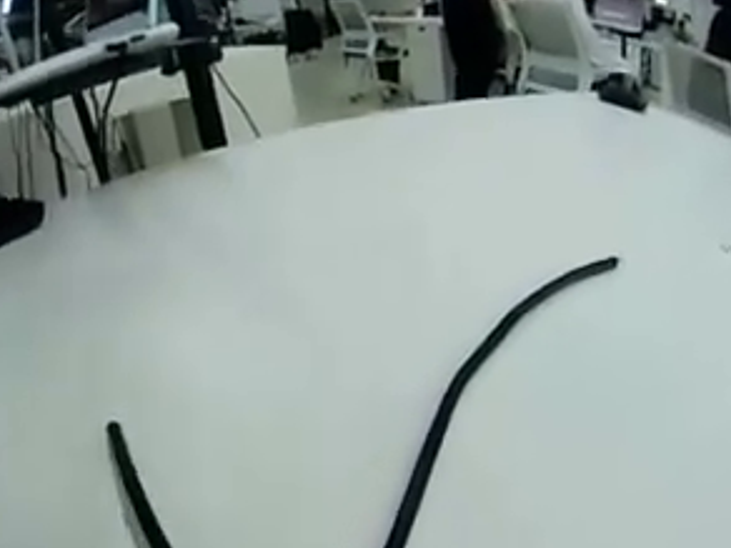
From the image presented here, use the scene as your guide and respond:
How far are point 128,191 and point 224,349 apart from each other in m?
0.31

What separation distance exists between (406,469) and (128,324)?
0.18 meters

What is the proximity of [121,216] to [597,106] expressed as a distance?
78.9cm

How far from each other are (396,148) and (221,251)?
0.26 m

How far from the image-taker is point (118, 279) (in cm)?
31.7

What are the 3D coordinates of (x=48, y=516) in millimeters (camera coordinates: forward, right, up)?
(154, -116, -89)

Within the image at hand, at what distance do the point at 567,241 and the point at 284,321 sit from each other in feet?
0.69

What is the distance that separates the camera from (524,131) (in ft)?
2.04

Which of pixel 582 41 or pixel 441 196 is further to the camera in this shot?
pixel 582 41

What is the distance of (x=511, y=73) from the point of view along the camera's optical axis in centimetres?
339.8

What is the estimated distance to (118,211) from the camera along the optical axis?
434mm

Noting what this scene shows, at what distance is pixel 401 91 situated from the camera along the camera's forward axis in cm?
446.8

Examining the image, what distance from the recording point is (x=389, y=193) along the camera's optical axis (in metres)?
0.42

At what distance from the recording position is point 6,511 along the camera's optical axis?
0.15m

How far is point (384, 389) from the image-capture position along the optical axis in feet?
0.73

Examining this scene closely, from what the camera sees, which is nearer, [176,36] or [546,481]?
[546,481]

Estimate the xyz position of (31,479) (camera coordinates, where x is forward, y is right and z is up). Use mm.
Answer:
(170, -134, -81)

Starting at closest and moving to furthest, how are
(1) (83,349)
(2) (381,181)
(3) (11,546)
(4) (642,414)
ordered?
1. (3) (11,546)
2. (4) (642,414)
3. (1) (83,349)
4. (2) (381,181)

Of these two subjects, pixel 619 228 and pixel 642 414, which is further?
pixel 619 228

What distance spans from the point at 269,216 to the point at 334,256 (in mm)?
87

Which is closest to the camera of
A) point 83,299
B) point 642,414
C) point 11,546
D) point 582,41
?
point 11,546

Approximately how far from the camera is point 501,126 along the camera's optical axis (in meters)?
0.64

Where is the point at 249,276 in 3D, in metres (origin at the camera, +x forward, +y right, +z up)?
(0.310, -0.069, -0.001)
